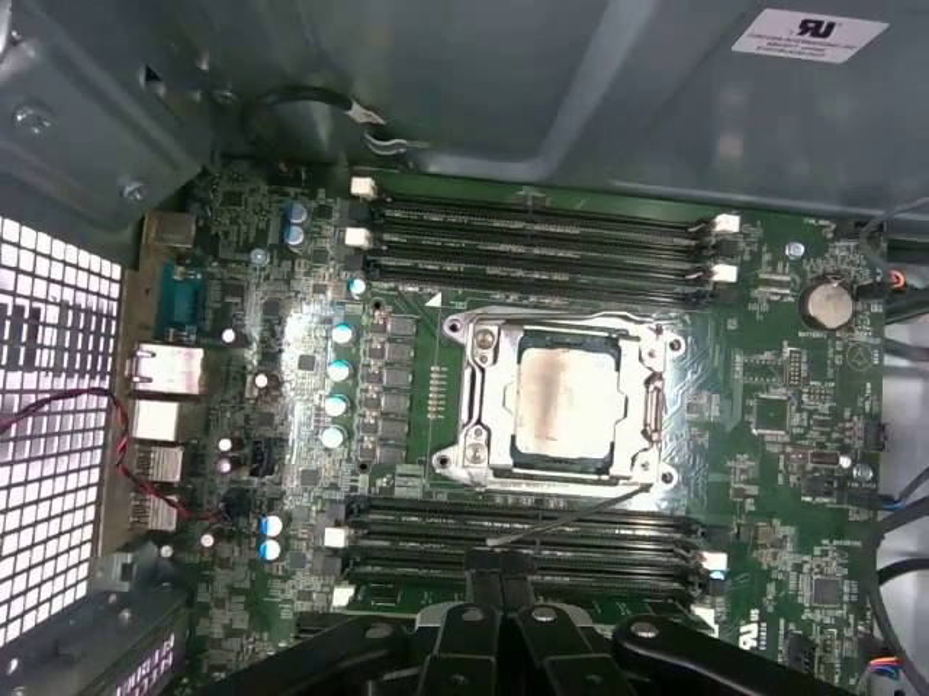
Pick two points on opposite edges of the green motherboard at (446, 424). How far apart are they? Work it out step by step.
Physical size ≈ 28.8 cm
Edges: (206, 427), (878, 421)
Size in pixels = √((878 - 206)² + (427 - 421)²) = 672 px
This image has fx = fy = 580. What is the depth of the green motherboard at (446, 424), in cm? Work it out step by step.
Depth = focal length · physical size / size in pixels = 580 · 28.8 / 672 = 24.9 cm
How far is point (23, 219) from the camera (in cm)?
14.7
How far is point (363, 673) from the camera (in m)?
0.099
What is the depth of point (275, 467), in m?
0.233
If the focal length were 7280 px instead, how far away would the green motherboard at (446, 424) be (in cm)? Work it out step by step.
Depth = focal length · physical size / size in pixels = 7280 · 28.8 / 672 = 312.0 cm
